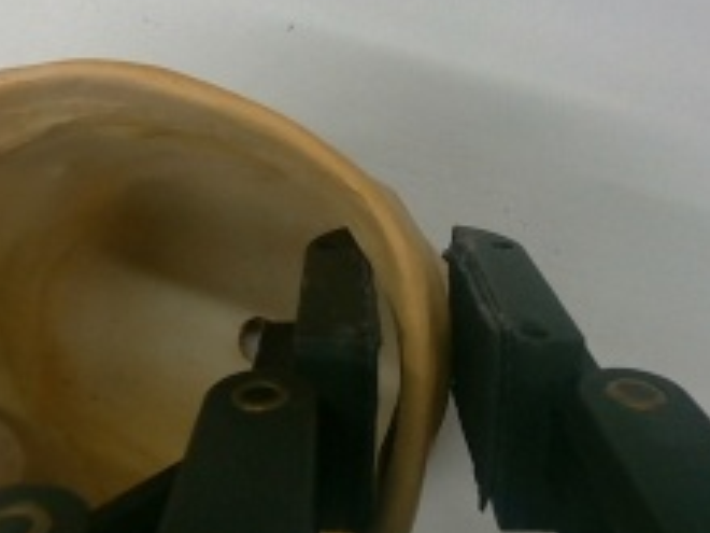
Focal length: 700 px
At what distance from the camera does the cup located at <150, 279> appear (millimetres)?
157
What's the 3D distance point <592, 88> to the cup located at <150, 279> (millimetres)?
103
Please compute the straight-line distance between point <585, 318> and point <233, 179>. [millimetres]
74
Which of these is closer to the viewer: point <91, 130> or point <592, 88>?
point <91, 130>
Can you tell me whether point <611, 127> or point <601, 386> is closer to the camera?
point <601, 386>
